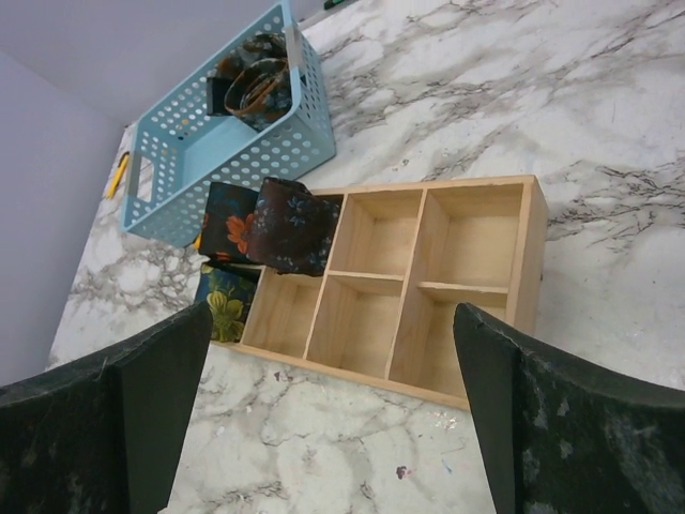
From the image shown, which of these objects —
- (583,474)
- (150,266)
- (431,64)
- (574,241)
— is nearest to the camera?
(583,474)

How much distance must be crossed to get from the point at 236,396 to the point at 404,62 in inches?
15.96

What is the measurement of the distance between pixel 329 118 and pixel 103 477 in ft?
1.501

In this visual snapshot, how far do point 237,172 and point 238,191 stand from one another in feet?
0.214

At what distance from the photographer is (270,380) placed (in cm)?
41.1

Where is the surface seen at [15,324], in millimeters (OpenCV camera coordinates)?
(-552, 108, 692)

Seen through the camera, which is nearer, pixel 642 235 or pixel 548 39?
pixel 642 235

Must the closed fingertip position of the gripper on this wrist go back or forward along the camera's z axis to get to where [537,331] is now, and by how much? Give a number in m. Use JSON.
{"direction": "forward", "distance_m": 0.145}

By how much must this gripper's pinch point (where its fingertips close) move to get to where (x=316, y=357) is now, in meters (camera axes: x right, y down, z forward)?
(-0.018, 0.059, 0.190)

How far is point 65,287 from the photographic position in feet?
2.495

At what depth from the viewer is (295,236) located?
0.350 metres

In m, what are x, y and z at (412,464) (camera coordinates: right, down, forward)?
(0.049, 0.151, 0.308)

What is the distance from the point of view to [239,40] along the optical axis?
1.732ft

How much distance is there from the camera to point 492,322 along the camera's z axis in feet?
0.393

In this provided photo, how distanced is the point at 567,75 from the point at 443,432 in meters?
0.309

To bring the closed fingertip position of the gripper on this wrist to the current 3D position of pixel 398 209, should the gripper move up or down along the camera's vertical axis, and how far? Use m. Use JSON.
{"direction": "up", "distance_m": 0.064}

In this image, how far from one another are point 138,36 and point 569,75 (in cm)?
65.9

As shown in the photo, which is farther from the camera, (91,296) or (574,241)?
(91,296)

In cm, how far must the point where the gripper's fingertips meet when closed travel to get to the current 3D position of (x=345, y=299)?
21.9

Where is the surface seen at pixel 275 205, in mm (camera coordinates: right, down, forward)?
(-57, -44, 340)

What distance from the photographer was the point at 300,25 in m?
0.628

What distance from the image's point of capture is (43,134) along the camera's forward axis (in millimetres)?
771

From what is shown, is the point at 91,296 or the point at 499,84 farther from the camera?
the point at 91,296

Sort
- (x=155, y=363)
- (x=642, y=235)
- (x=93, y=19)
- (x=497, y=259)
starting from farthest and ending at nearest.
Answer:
1. (x=93, y=19)
2. (x=497, y=259)
3. (x=642, y=235)
4. (x=155, y=363)

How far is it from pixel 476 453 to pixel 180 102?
56.9 cm

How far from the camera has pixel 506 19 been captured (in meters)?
0.409

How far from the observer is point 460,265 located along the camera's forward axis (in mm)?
344
